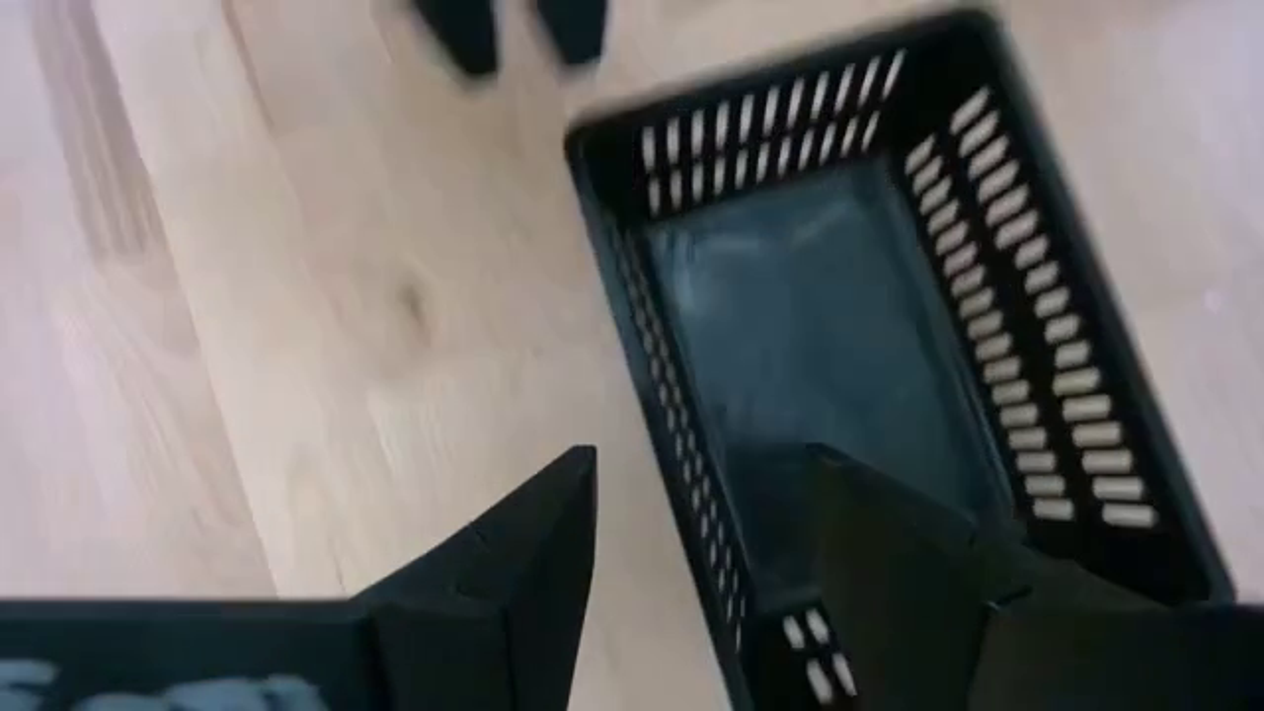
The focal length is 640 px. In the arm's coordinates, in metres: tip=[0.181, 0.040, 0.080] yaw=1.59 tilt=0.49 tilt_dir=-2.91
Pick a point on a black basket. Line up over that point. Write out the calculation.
Black basket: pixel (862, 305)
Where the gripper would land: (700, 456)
Error right in the image ≈ 0.051 m
Error up in the image ≈ 0.047 m
Image right, in the arm's axes = (cos(yaw), sin(yaw)) = (cos(1.59), sin(1.59)) = (-0.019, 1.000)
Image up, in the arm's axes = (-sin(yaw), cos(yaw)) = (-1.000, -0.019)
Move = error right × image right + error up × image up = 0.051 × (-0.019, 1.000) + 0.047 × (-1.000, -0.019) = (-0.048, 0.050) m
Goal = tip + move = (0.181, 0.040) + (-0.048, 0.050) = (0.133, 0.090) m
Length of the move = √((-0.048)² + 0.050²) = 0.069 m
Lined up to begin with (within 0.02 m)? 0.069 ≥ 0.02, so no
